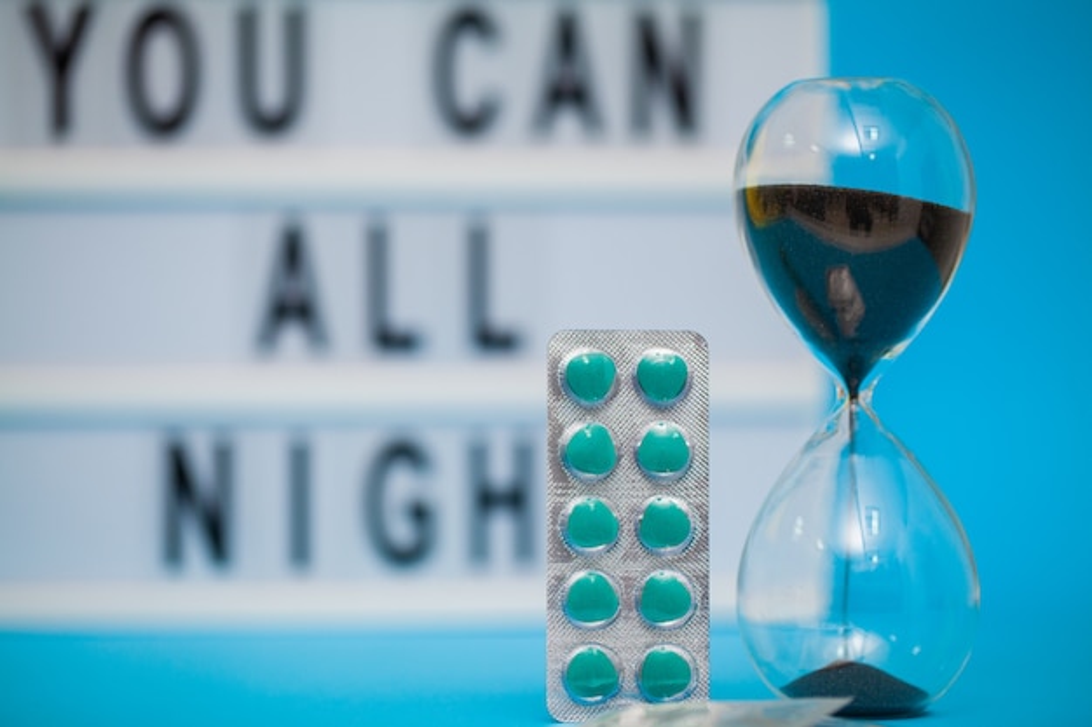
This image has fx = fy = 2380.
The blister pack of pill at column 627, row 520 from the hourglass at column 857, row 309, distance? Reply in plain English.
Roughly 7.6 centimetres in a straight line.

Looking at this photo, what's the depth of pixel column 438, row 572? Reply in plain English.
About 89.7 centimetres.

I need to know which is nearer the camera, the hourglass at column 857, row 309 or pixel column 143, row 597. Reply in plain English.
Pretty sure it's the hourglass at column 857, row 309.

